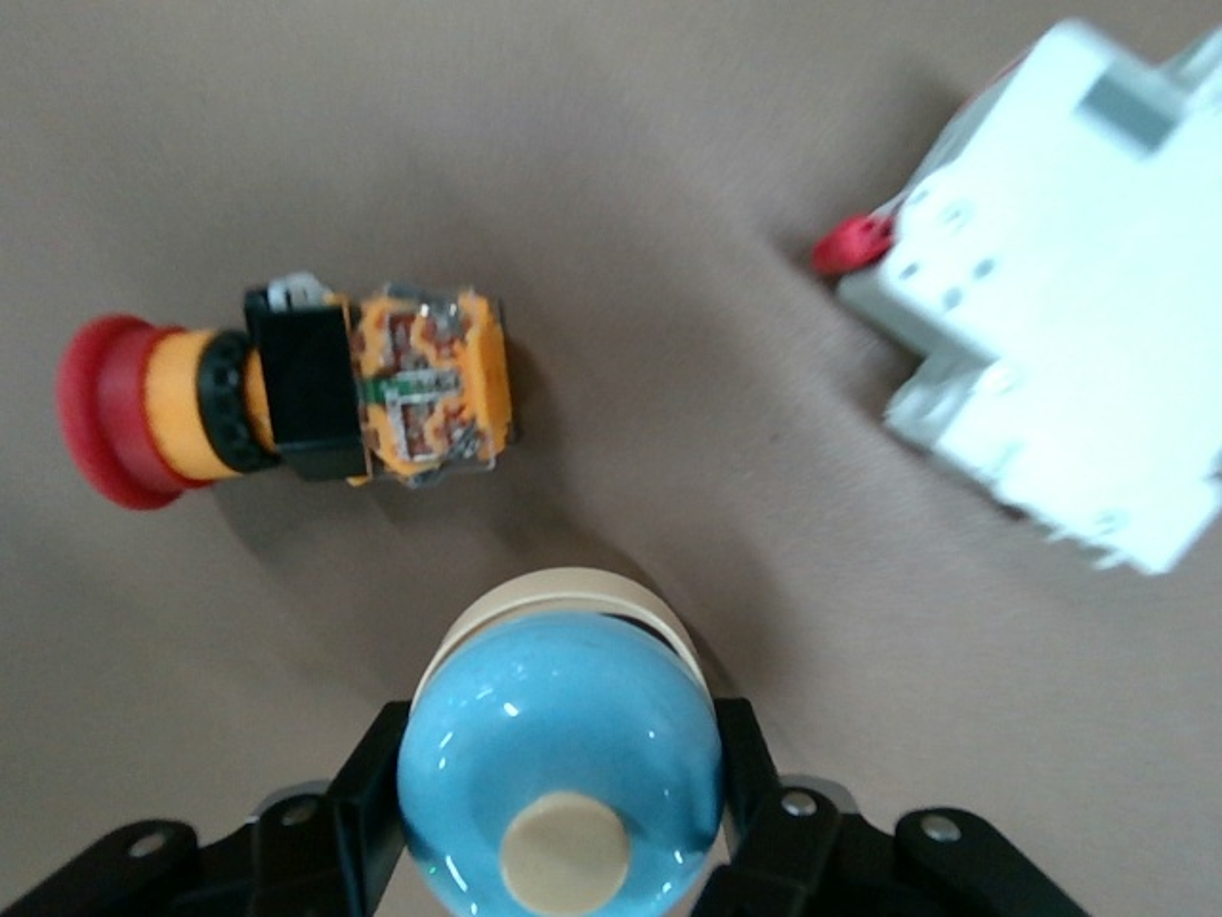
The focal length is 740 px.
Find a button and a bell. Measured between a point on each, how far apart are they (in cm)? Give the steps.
Button: pixel (287, 398), depth ≈ 13.1 cm
Bell: pixel (558, 763), depth ≈ 11.4 cm
Offset in the image plane ≈ 7.6 cm
Depth offset = 13.1 − 11.4 = 1.7 cm
Total distance = √(offset in the image plane² + depth offset²) = √(7.6² + 1.7²) = 7.8 cm
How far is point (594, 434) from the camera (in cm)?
15.8
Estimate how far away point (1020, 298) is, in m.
0.113
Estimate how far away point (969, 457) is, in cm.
11.8
